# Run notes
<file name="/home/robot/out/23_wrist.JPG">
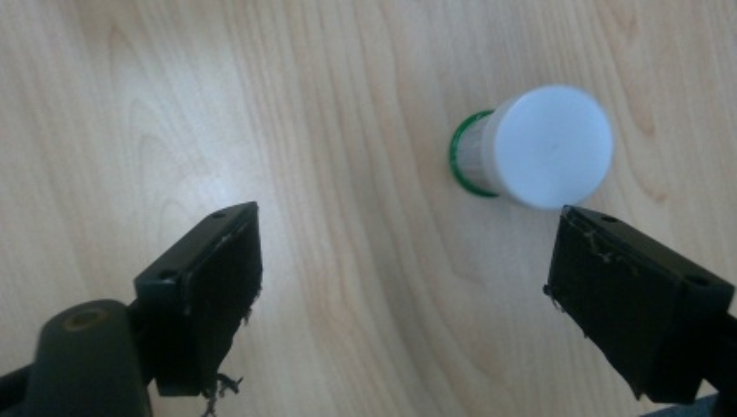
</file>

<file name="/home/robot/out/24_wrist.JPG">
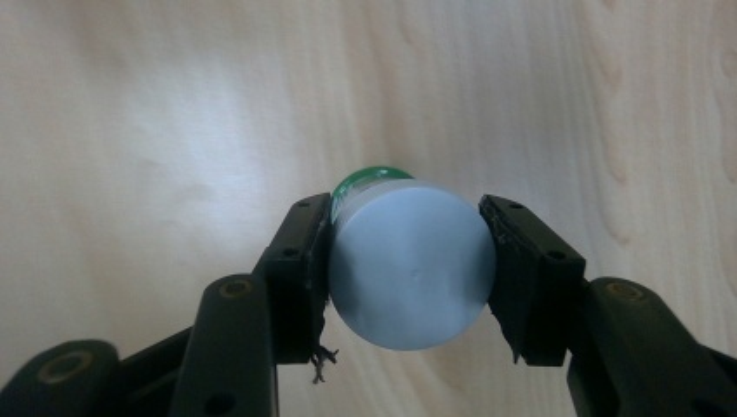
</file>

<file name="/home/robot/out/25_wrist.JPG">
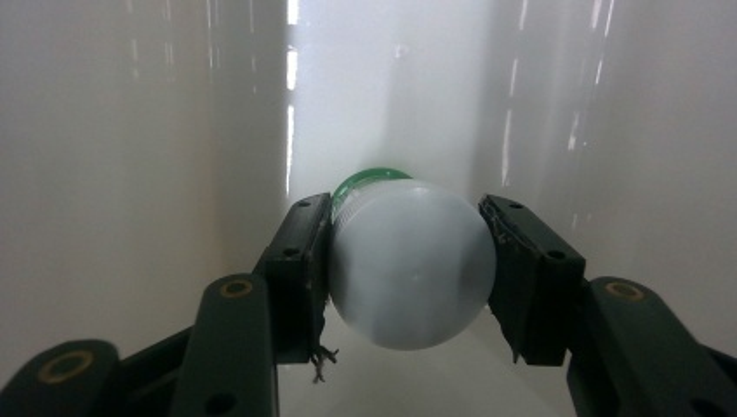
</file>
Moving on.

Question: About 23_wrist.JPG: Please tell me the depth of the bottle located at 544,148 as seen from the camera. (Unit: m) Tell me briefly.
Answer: 0.12 m, roughly.

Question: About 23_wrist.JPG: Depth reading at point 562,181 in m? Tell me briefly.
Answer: Roughly 0.12 m.

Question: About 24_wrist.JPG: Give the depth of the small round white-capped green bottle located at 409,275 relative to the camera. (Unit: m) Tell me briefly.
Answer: About 0.08 m.

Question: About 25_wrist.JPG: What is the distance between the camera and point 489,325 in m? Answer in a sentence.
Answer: That's 0.18 m.

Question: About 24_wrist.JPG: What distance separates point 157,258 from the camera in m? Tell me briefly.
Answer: Somewhere near 0.18 m.

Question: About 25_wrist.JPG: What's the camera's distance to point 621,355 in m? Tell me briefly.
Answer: Depth: 0.05 m.

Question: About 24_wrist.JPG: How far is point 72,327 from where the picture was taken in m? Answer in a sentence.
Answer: Point 72,327 sits about 0.19 m away.

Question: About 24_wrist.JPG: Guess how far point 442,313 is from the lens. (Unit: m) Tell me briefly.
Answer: Roughly 0.09 m from the viewpoint.

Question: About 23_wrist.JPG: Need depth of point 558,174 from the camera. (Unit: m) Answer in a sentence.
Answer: It's 0.12 m away.

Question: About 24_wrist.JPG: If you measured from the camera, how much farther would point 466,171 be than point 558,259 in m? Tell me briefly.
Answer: Something like 0.11 m.

